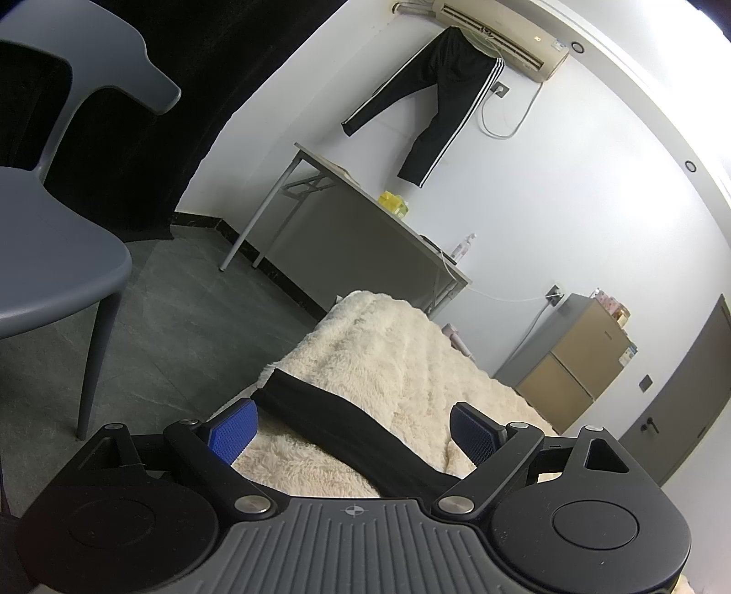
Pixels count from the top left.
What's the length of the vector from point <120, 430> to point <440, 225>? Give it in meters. 1.84 metres
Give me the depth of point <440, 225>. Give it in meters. 1.75 metres
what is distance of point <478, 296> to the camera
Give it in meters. 1.78 metres
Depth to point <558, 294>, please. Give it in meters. 1.68 metres
